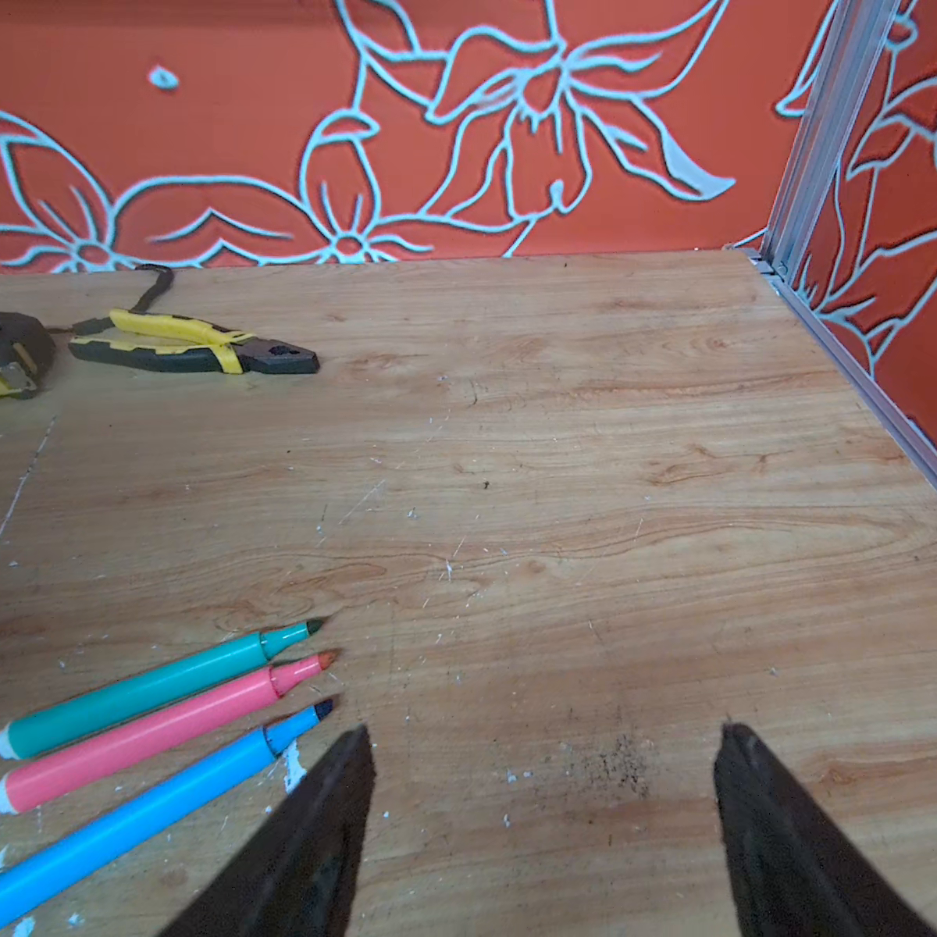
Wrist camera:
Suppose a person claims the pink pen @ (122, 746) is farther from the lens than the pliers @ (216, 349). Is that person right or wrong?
wrong
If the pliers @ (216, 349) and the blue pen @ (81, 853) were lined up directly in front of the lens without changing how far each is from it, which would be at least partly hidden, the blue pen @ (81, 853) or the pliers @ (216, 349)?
the pliers
